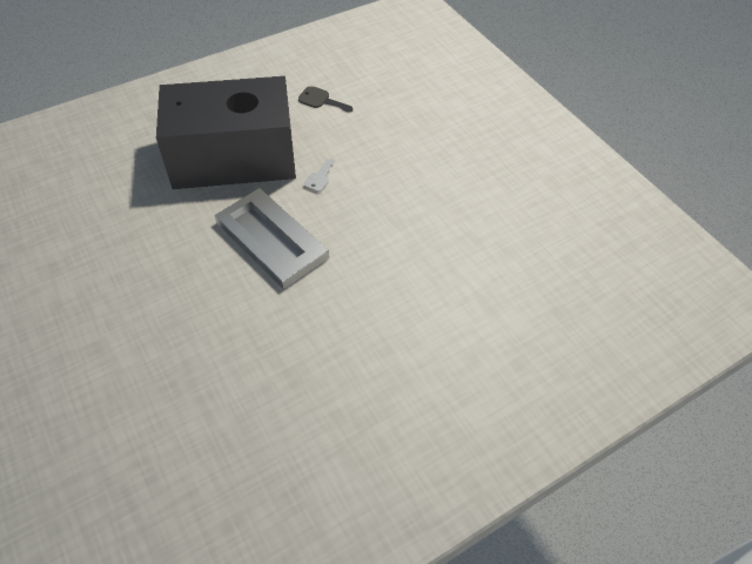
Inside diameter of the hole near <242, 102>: 2.8 centimetres
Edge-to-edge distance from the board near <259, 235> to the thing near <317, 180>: 3.6 centimetres
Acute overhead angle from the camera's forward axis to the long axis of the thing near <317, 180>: 24°
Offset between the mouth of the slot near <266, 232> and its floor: 0.9 centimetres
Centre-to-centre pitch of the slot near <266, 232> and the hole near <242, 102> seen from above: 10.7 centimetres
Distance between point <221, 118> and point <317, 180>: 10.0 centimetres
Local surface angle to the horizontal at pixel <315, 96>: 0°
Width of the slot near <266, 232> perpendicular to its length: 2.3 centimetres
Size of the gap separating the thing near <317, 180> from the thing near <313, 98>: 7.0 centimetres
